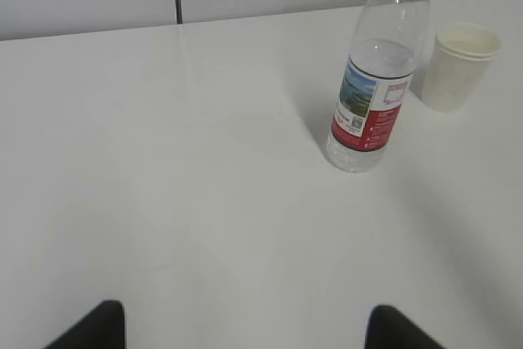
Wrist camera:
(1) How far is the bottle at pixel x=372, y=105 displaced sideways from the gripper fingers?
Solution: right 11.5 centimetres
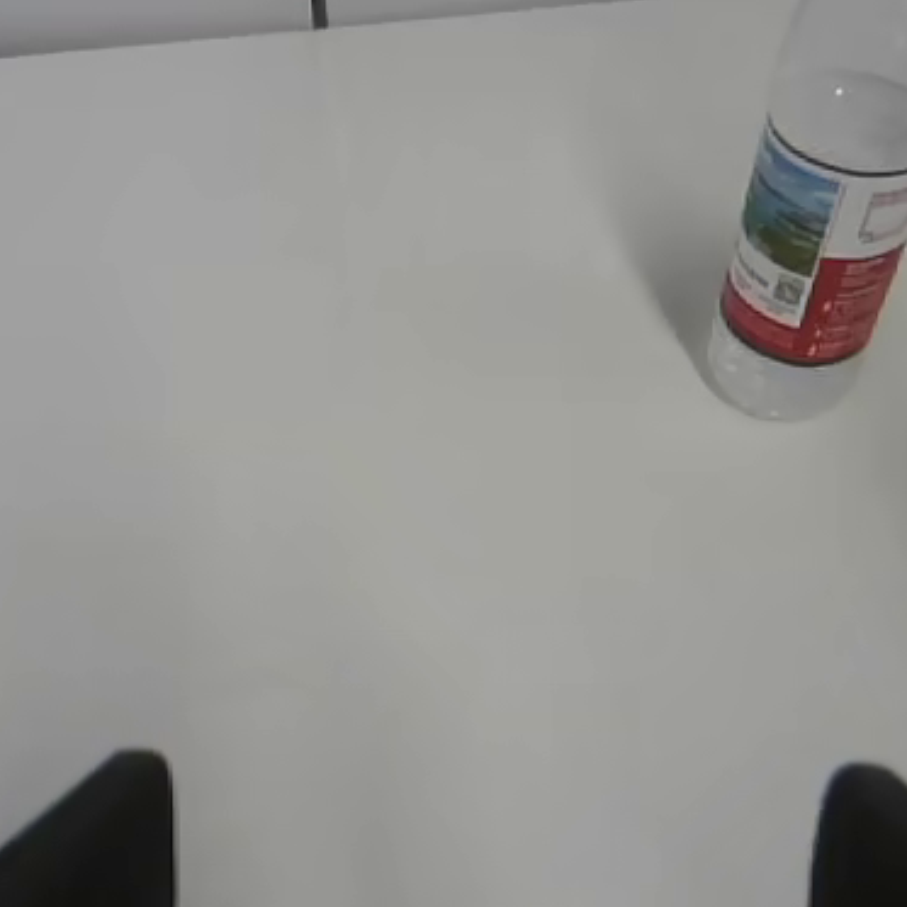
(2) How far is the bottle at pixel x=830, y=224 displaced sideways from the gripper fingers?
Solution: right 11.3 centimetres
